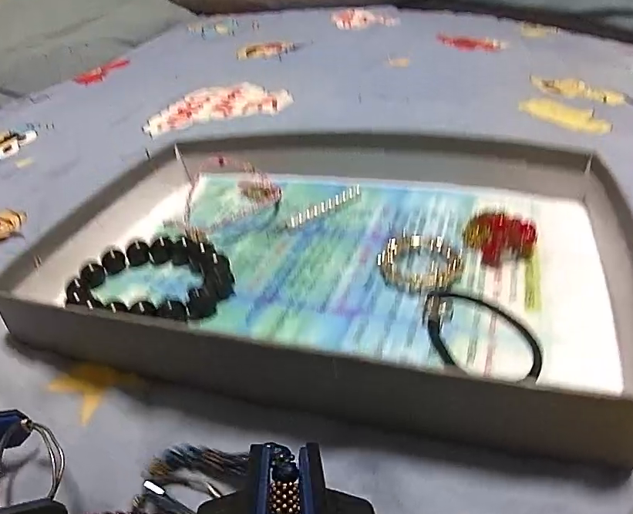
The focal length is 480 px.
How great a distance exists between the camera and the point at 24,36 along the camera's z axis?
0.807 meters

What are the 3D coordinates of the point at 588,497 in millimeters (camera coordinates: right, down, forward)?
(89, 71, 118)

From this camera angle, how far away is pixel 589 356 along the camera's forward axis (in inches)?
6.38

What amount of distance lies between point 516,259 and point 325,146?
0.145 metres

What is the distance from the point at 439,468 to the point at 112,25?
117.2cm

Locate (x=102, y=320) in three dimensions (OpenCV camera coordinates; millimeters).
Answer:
(-82, 22, 167)

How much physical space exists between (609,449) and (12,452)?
0.781 feet

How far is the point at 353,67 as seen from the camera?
59.7cm

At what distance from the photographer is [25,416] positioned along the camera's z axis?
0.536 feet

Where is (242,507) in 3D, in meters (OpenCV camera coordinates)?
(-0.015, 0.050, 0.085)

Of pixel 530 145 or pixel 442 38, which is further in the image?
pixel 442 38

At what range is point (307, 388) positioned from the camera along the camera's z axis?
0.490 feet

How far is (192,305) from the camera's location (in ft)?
0.676

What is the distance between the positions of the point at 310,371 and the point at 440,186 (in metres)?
0.185

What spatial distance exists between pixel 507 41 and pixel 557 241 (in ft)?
2.256

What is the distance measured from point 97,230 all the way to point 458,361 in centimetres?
22.8

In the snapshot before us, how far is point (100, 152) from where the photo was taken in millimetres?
445

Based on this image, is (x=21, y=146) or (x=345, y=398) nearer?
(x=345, y=398)

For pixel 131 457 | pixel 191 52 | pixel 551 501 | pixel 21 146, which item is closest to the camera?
pixel 551 501

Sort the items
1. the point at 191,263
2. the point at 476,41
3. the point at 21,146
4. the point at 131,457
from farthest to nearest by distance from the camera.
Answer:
the point at 476,41 > the point at 21,146 > the point at 191,263 > the point at 131,457

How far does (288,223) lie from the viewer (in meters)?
0.275

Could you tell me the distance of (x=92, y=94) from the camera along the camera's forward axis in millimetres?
645

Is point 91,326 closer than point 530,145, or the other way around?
point 91,326
